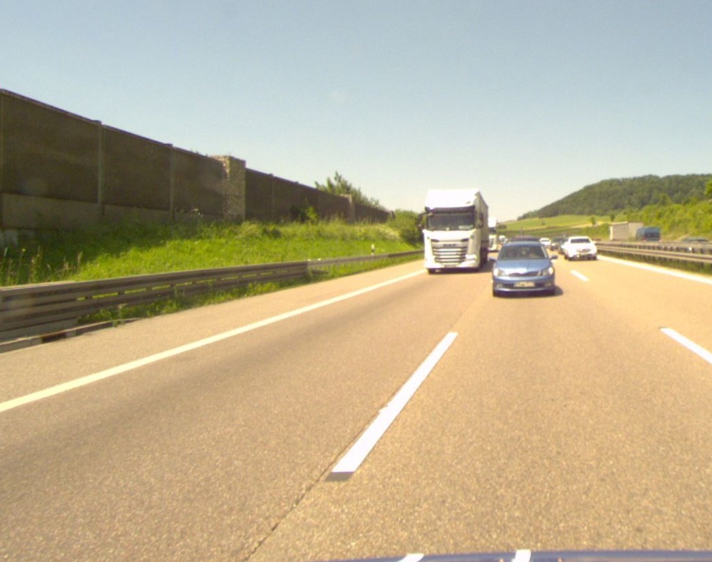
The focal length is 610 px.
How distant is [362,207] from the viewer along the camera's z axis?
65.5m

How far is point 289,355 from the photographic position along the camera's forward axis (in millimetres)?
9870

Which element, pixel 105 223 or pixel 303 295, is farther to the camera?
pixel 105 223

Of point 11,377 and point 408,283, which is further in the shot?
point 408,283

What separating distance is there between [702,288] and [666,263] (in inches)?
572

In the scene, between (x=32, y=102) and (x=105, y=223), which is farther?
(x=105, y=223)

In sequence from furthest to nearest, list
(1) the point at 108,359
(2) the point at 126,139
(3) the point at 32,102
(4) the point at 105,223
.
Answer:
(2) the point at 126,139 → (4) the point at 105,223 → (3) the point at 32,102 → (1) the point at 108,359

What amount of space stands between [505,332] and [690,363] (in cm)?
388

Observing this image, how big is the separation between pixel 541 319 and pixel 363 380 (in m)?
5.39

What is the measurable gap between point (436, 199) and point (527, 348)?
20.3m

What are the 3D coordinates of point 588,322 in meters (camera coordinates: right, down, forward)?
(4.40, 0.81, 10.94)

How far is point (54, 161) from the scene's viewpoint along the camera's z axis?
21506 mm

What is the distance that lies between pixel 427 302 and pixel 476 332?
582cm

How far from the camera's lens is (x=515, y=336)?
10.1m

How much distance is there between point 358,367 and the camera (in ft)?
28.3

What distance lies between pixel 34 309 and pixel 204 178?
19.9 metres

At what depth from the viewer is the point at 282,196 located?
138 ft

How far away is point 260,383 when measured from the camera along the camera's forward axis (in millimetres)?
8129

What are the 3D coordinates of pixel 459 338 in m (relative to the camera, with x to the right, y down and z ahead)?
(1.82, 0.97, 10.35)

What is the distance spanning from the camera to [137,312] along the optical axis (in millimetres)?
15400

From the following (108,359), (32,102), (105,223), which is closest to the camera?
(108,359)

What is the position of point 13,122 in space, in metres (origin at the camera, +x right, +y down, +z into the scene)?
(-8.80, -4.39, 19.69)

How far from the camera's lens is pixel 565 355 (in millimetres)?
8133
